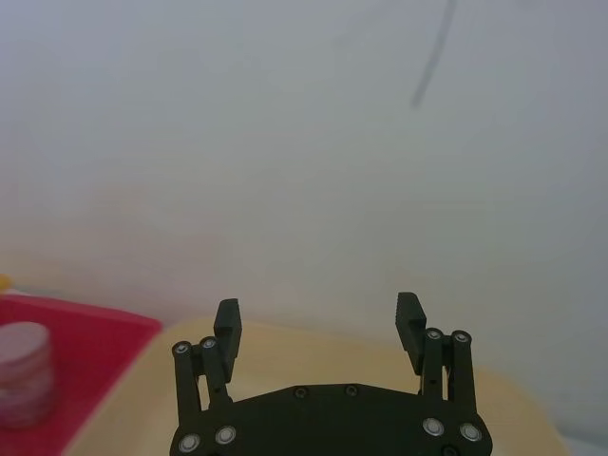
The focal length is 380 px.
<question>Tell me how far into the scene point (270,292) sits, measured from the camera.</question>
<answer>16.5 in.</answer>
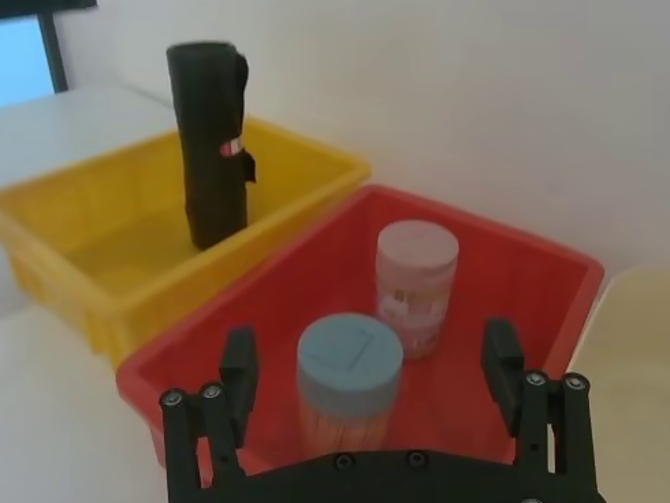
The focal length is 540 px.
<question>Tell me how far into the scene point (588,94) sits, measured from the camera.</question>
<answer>14.5 in.</answer>
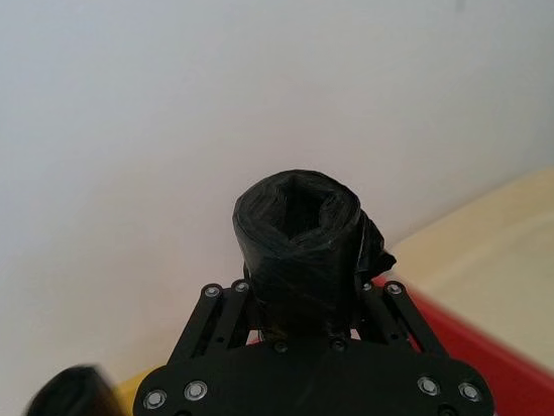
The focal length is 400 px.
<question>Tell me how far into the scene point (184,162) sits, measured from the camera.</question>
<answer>14.3 in.</answer>
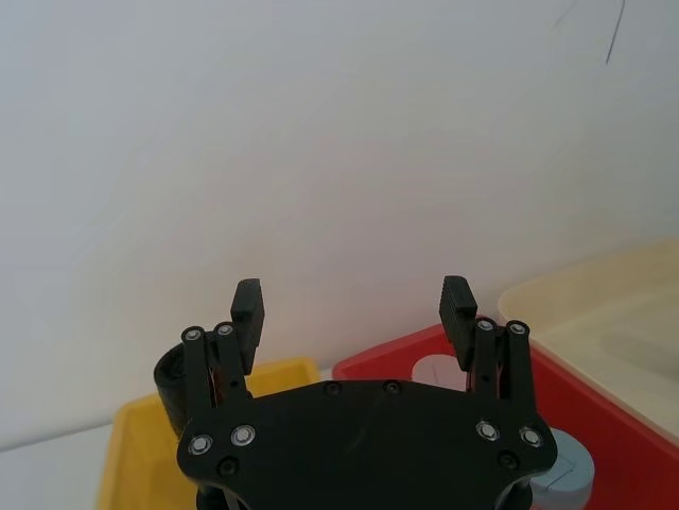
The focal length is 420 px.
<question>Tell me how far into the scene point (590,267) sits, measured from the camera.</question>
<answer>20.7 in.</answer>
